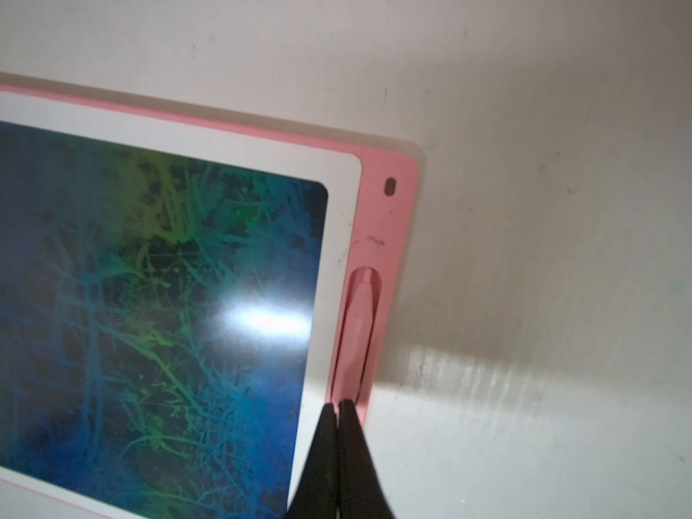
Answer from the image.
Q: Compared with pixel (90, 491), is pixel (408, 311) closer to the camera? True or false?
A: true
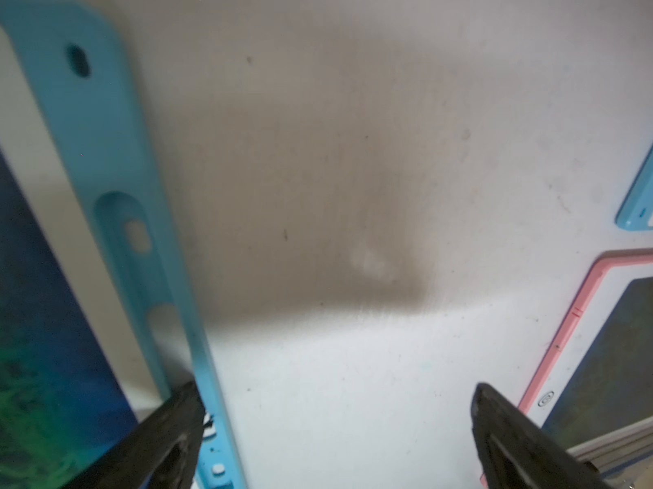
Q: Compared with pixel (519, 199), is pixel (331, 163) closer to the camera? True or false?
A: true
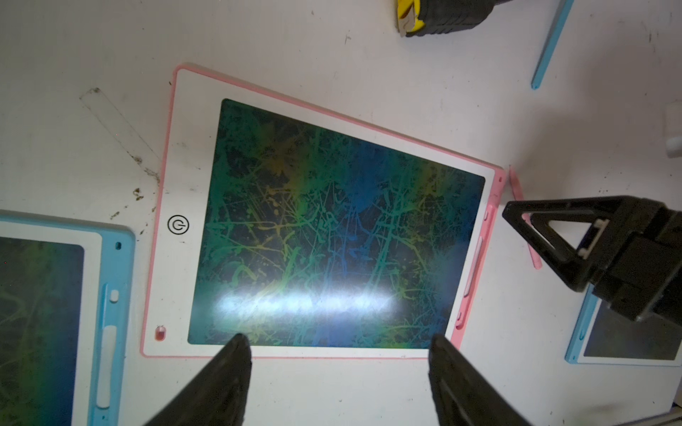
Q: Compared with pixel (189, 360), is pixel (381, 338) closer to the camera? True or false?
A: false
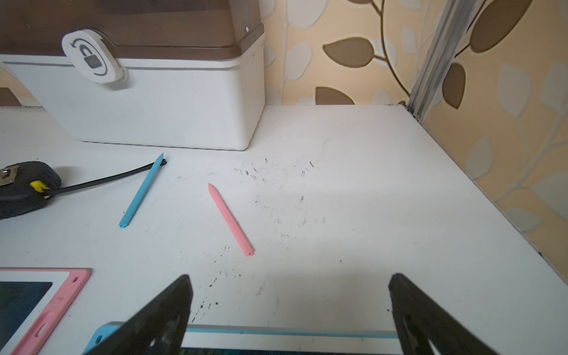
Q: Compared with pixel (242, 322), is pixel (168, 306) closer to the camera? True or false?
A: true
